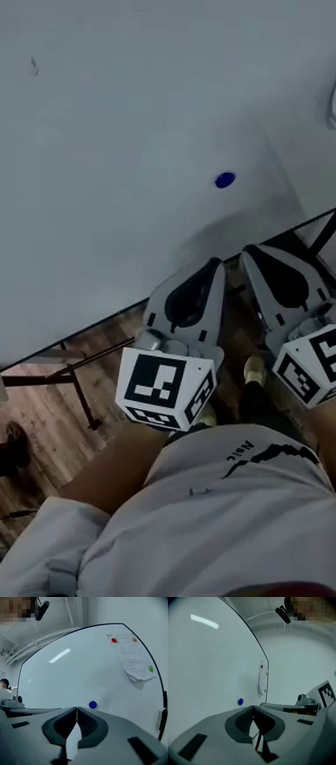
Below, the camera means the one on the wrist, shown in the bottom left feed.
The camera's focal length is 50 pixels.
the surface at (86, 679) or the small round blue magnet located at (92, 704) in front: the small round blue magnet located at (92, 704)
the surface at (46, 667) z distance from camera: 11.4 inches
the small round blue magnet located at (92, 704) distance from the surface at (55, 693): 7.2 inches
distance camera to the surface at (107, 708): 7.4 inches
camera range to the surface at (55, 693): 9.4 inches
